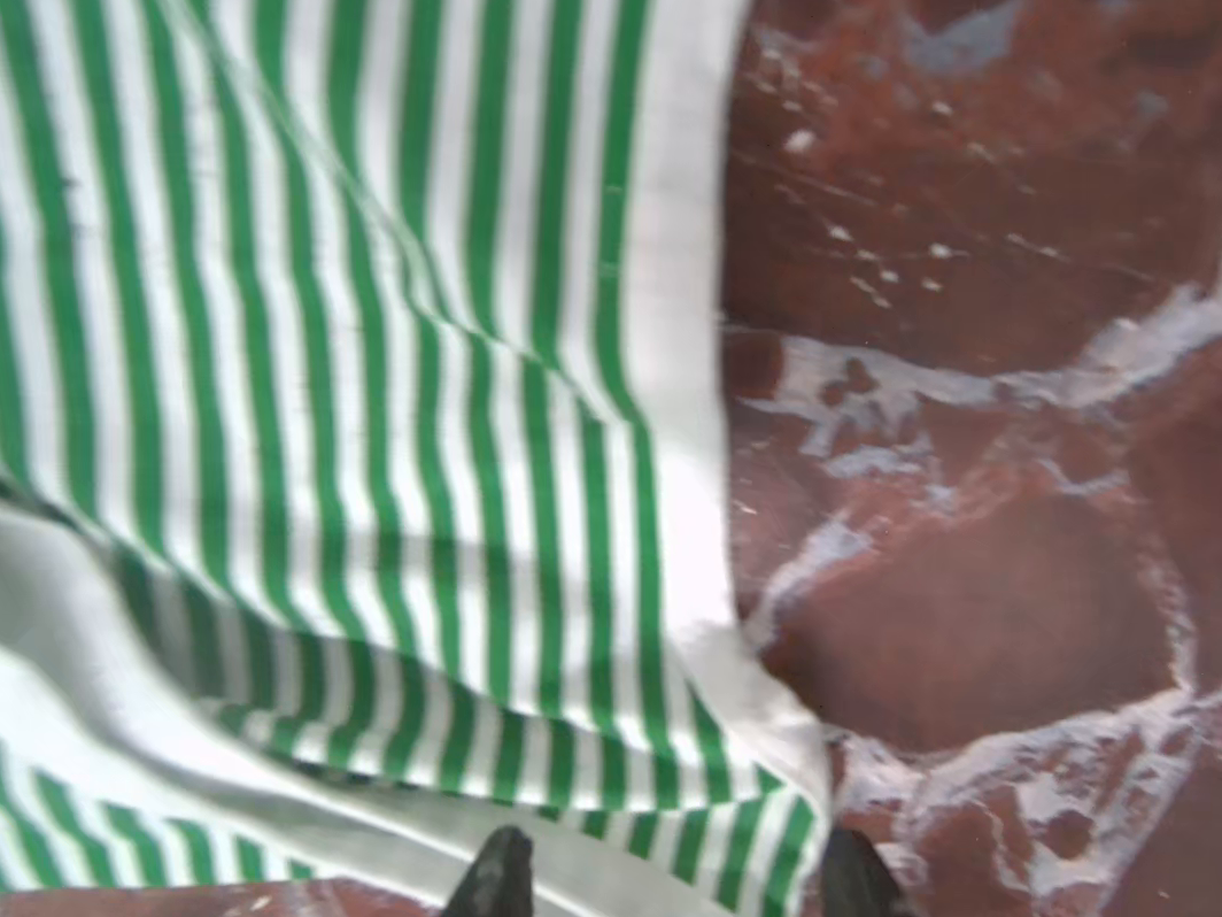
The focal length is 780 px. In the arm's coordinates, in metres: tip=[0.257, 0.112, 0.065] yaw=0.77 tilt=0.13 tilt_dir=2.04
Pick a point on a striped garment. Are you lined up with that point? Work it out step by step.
Striped garment: at (163, 78)
Going straight down, the gripper lands at: (648, 601)
Offset right in the picture ~ -0.071 m
Offset up in the picture ~ 0.085 m
Picture right, in the arm's axes = (cos(yaw), sin(yaw)) = (cos(0.77), sin(0.77)) = (0.718, 0.696)
Picture up, in the arm's axes = (-sin(yaw), cos(yaw)) = (-0.696, 0.718)
Move = offset right * picture right + offset up * picture up = -0.071 * (0.718, 0.696) + 0.085 * (-0.696, 0.718) = (-0.110, 0.012) m
New position = tip + move = (0.257, 0.112) + (-0.110, 0.012) = (0.147, 0.124) m
Distance to move = sqrt((-0.110)**2 + 0.012**2) = 0.111 m
Lined up (within 0.02 m)? 0.111 >= 0.02, so no
